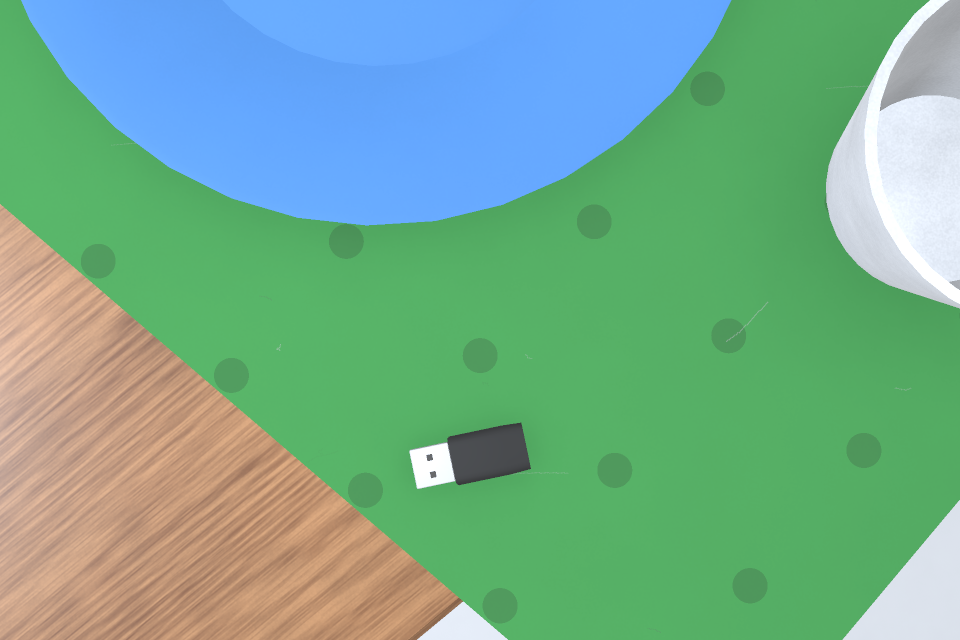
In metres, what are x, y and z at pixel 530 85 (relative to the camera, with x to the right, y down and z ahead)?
(0.015, -0.071, 0.427)

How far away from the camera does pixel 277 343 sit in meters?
0.435

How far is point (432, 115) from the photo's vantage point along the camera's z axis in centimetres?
42.8

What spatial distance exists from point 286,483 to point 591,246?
0.119 m

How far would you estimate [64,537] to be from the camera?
0.434 m

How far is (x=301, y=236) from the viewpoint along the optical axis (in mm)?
437

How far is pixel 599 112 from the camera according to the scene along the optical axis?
1.390ft

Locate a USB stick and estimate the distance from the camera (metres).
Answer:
[472,457], 0.427 metres

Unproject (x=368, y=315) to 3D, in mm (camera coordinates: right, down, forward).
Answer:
(-34, -1, 436)

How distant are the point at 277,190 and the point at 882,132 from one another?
0.186m

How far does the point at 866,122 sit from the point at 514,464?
150 mm

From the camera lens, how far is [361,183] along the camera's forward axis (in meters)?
0.423

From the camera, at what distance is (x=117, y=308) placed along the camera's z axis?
1.431 feet

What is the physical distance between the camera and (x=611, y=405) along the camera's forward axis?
43.5 cm

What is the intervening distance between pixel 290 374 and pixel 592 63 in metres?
0.132
